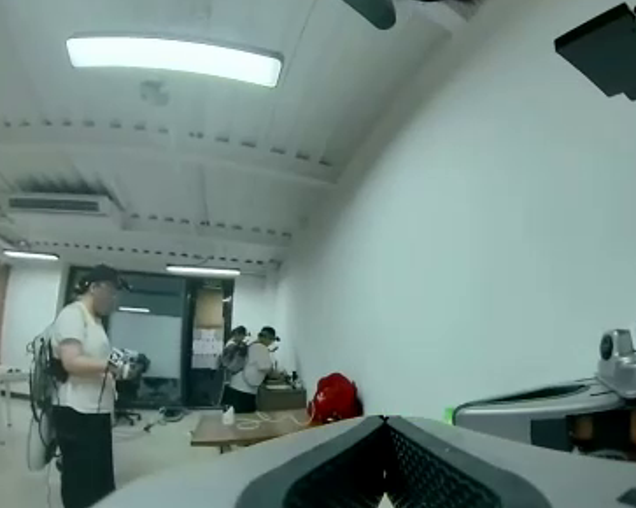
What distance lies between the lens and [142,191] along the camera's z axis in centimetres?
296.6

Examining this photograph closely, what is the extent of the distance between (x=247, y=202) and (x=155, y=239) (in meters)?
1.726

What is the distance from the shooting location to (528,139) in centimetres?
66.7

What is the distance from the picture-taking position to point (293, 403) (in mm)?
2658

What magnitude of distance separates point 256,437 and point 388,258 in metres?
1.185

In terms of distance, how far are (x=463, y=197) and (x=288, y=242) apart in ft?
10.687

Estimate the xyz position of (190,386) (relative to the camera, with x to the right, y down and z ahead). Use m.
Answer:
(-2.357, 2.246, 4.298)

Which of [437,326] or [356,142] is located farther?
[356,142]

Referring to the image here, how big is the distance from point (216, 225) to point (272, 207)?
96.0cm

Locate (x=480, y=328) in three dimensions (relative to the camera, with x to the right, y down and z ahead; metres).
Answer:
(0.547, 0.248, 0.760)

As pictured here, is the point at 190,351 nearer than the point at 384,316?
No

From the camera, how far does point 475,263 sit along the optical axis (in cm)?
82.6

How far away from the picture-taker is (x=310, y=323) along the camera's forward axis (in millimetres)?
2465

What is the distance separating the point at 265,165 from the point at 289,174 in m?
0.238

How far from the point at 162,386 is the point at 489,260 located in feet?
17.679

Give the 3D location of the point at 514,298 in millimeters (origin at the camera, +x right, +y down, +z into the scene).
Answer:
(593, 126, 656)

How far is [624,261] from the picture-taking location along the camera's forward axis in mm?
365

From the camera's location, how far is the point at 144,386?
4136 mm

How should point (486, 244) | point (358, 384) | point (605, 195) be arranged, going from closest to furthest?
point (605, 195), point (486, 244), point (358, 384)

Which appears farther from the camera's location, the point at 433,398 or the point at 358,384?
the point at 358,384

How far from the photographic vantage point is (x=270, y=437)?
1209 millimetres

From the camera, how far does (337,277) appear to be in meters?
1.990

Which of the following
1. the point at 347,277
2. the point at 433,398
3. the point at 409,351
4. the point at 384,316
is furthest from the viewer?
the point at 347,277
